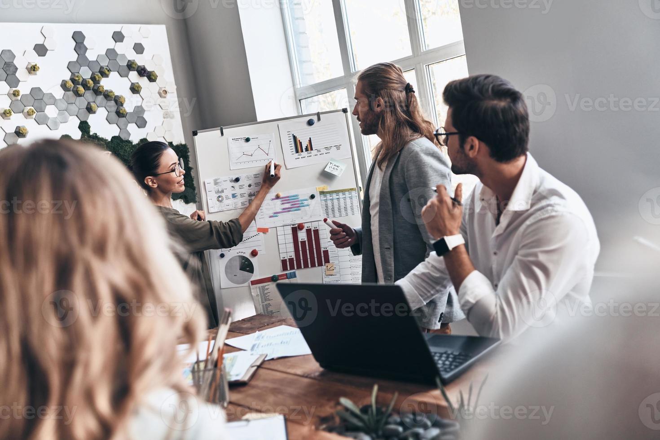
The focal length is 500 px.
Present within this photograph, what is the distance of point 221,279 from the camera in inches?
119

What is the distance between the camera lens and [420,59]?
9.78ft

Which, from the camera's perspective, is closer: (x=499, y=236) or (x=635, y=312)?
(x=635, y=312)

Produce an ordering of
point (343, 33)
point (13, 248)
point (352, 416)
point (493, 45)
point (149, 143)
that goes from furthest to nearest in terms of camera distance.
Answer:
point (343, 33), point (149, 143), point (493, 45), point (352, 416), point (13, 248)

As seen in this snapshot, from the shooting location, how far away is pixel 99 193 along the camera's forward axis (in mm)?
609

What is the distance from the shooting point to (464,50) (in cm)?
251

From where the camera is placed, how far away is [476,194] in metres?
1.71

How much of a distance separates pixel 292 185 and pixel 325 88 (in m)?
1.00

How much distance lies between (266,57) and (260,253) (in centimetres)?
156

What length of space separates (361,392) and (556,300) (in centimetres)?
59

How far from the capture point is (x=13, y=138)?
3.07m

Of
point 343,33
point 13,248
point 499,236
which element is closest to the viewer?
point 13,248

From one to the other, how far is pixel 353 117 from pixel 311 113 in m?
0.54

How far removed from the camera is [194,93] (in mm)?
3973

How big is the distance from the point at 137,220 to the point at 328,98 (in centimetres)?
314

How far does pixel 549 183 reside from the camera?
140 centimetres

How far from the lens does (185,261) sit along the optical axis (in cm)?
259

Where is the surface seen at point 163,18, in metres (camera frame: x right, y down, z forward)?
(-1.27, -1.54, 3.83)

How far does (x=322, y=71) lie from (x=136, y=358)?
331 centimetres

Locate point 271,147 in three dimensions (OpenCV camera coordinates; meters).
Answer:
(-0.35, -0.43, 3.02)

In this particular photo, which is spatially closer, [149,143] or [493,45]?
[493,45]

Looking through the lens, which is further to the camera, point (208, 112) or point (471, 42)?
point (208, 112)

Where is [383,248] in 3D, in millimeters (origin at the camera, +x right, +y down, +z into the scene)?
(237, 129, 2240)
